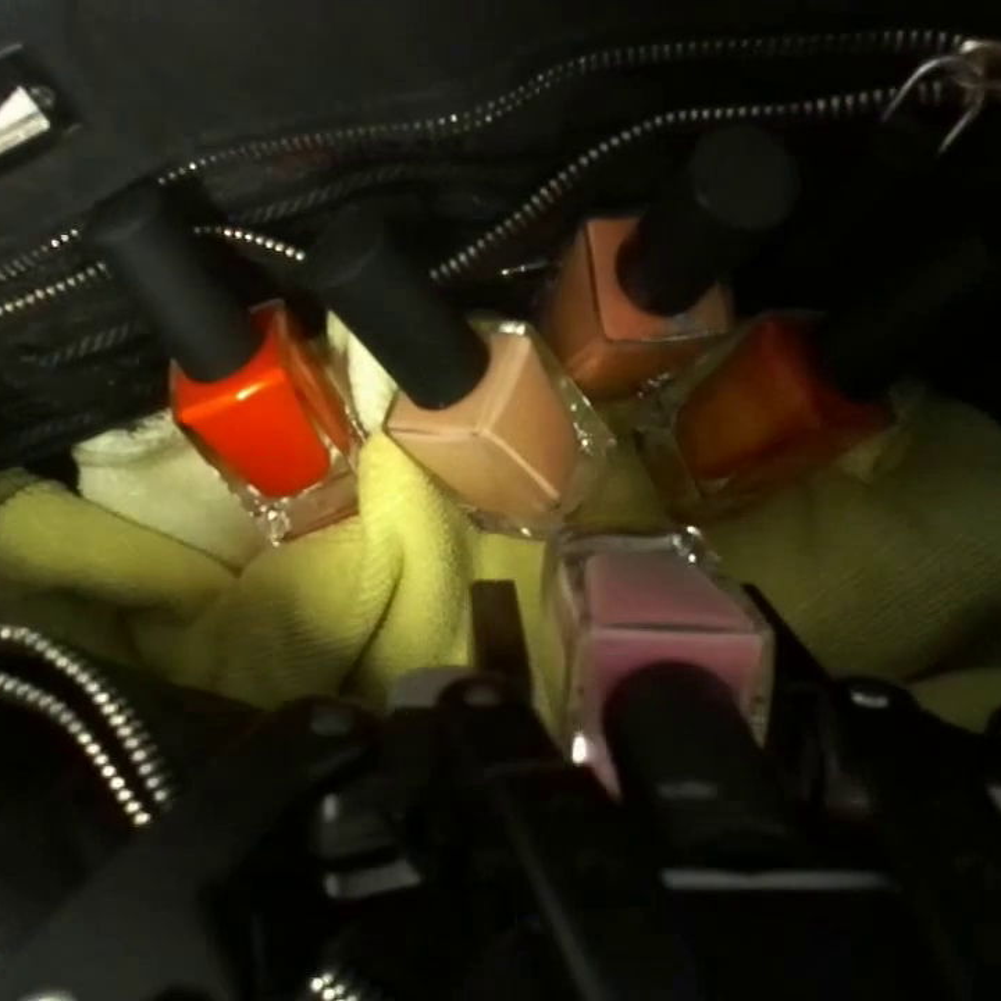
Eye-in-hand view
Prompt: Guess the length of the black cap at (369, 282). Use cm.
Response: 4

